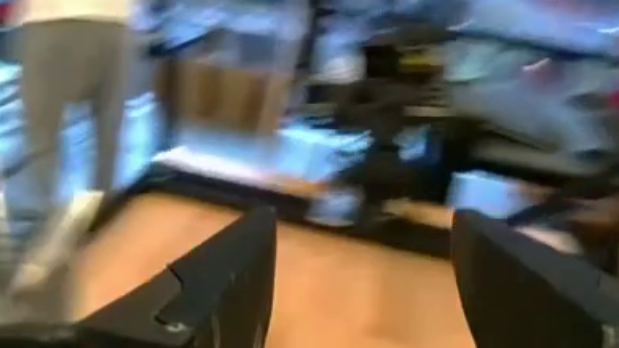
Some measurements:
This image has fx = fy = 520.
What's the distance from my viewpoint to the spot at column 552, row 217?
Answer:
72.8 centimeters
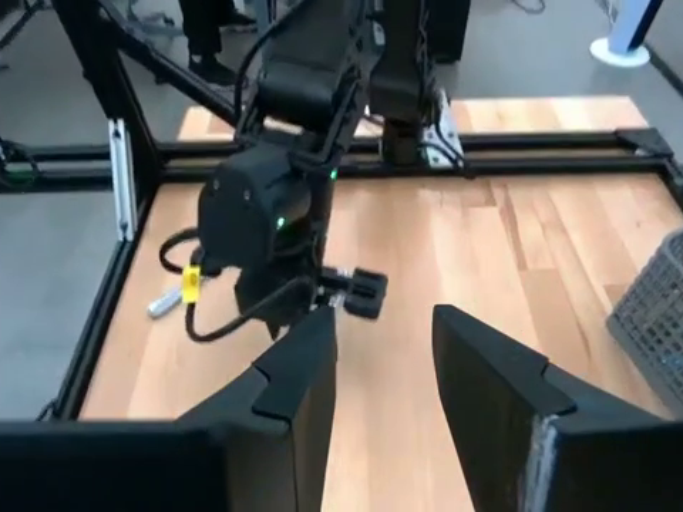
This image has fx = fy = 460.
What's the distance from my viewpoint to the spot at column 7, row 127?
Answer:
222.8 centimeters
